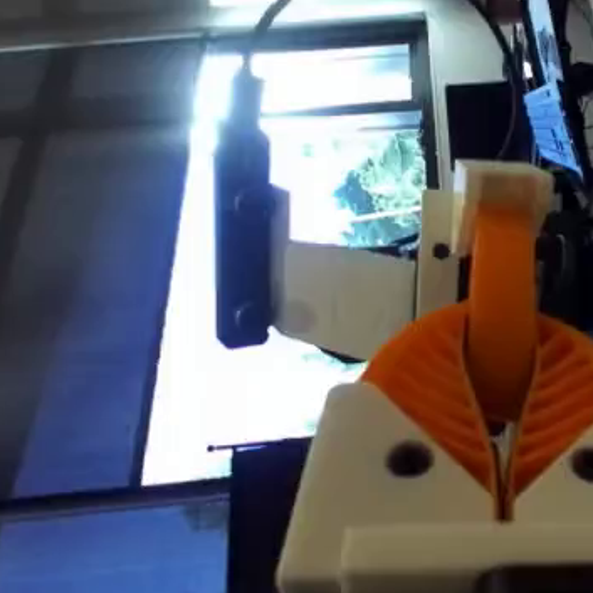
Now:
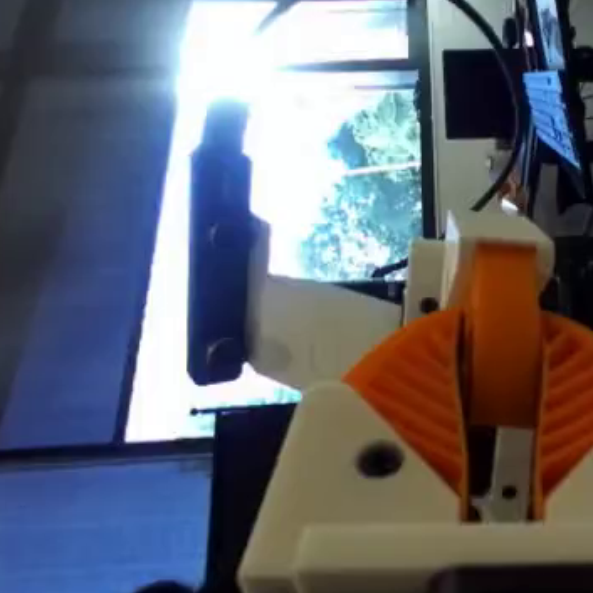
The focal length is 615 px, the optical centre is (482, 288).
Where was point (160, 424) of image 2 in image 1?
[176, 466]
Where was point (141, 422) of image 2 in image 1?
[157, 464]
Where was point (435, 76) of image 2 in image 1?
[439, 111]
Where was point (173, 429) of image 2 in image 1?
[190, 470]
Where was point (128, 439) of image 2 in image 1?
[145, 482]
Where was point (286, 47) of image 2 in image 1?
[292, 92]
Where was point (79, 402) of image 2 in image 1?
[96, 446]
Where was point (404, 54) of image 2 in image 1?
[407, 96]
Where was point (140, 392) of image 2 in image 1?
[155, 433]
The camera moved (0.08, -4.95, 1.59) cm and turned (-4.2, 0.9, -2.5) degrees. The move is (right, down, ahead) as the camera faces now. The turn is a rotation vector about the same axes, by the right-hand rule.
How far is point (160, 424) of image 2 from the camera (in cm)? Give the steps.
In image 1: (176, 466)
Lens distortion: small
With the camera's turn undone = (176, 466) rotated by (4.2, -0.9, 2.5) degrees = (163, 406)
Parallax in y = 406 − 424 = -18 px
Pixels from centre = 406 − 288 = 118 px
Depth = (focal length × move down − pixels from centre × move ahead) / parallax = (615 × (-4.95) − 118 × 1.59) / (-18) = (-3044.25 − 187.62) / (-18) = -3231.87 / (-18) = 179.5 cm
